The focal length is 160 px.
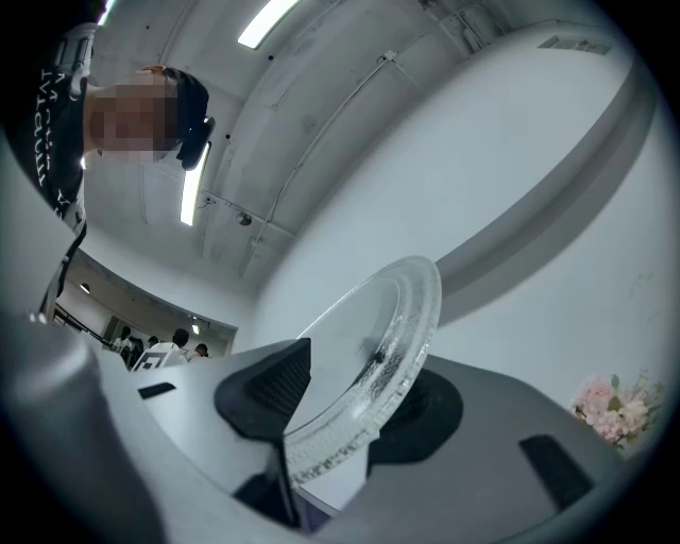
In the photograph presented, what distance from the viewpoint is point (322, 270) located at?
1104mm

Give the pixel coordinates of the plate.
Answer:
(374, 345)

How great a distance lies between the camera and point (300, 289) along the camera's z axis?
4.255 ft

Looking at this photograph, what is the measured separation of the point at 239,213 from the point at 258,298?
1.57m

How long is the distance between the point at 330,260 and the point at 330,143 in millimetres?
1293

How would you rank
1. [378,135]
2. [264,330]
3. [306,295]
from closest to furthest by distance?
[306,295]
[378,135]
[264,330]

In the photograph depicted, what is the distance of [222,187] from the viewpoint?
1785 millimetres

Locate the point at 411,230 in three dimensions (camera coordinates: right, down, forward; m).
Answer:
(0.299, -0.146, 0.607)

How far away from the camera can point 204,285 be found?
241.4 cm

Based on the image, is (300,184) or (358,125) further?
(300,184)

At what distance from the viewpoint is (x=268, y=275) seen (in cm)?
268.8

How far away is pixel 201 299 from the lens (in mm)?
2270

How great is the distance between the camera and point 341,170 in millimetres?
1661

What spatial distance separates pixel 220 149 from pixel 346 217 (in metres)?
2.02

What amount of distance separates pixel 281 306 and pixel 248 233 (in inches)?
57.76

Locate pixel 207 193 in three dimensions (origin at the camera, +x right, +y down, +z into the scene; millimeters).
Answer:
(-1729, -960, 1680)

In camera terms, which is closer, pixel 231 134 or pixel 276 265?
pixel 231 134

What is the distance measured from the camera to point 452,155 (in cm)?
54.8
